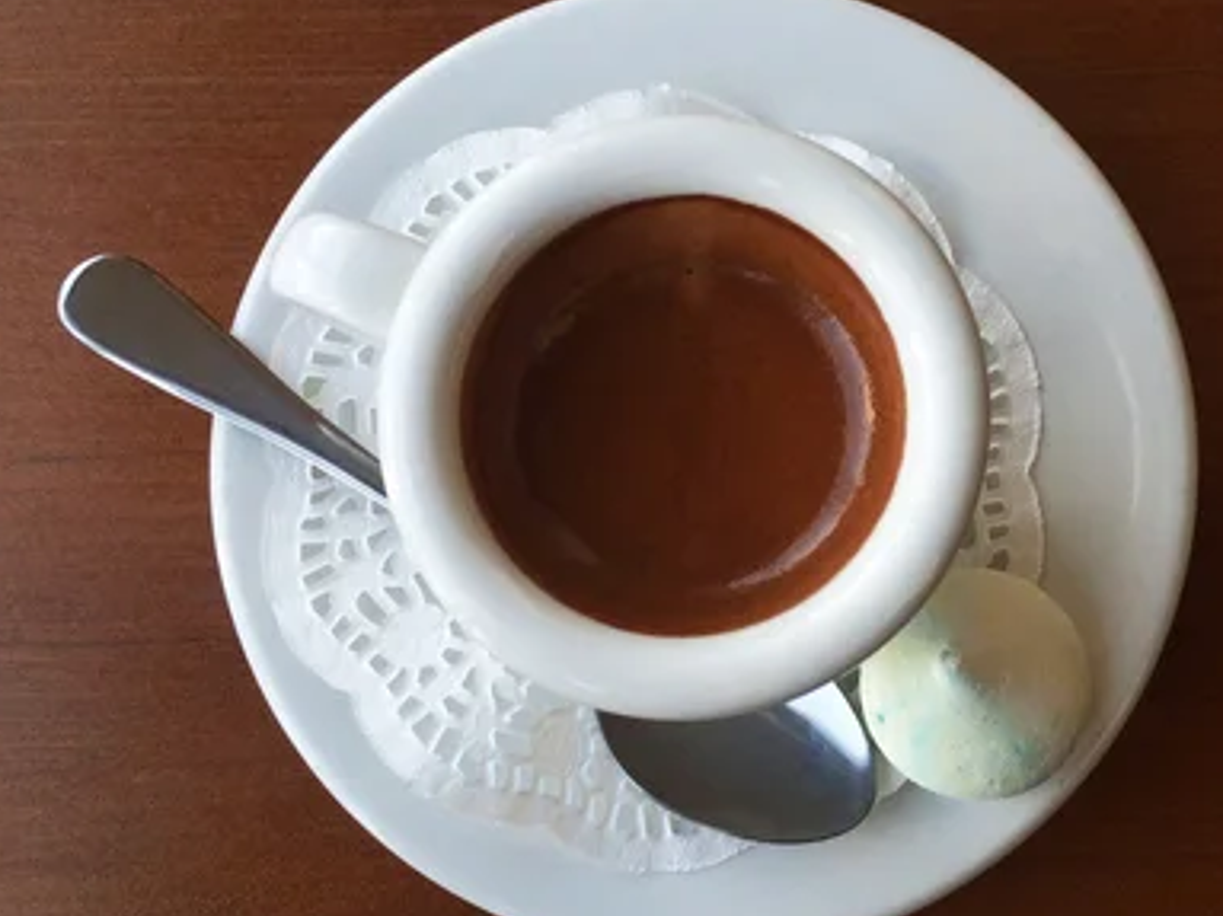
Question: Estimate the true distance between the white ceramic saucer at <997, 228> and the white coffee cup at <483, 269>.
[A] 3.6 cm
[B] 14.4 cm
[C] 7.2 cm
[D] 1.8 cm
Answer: C

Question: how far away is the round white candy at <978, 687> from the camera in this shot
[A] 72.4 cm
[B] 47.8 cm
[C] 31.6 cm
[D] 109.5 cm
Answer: C

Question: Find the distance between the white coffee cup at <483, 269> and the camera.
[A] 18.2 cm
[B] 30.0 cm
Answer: B

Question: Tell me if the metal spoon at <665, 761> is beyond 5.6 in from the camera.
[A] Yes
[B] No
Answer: A

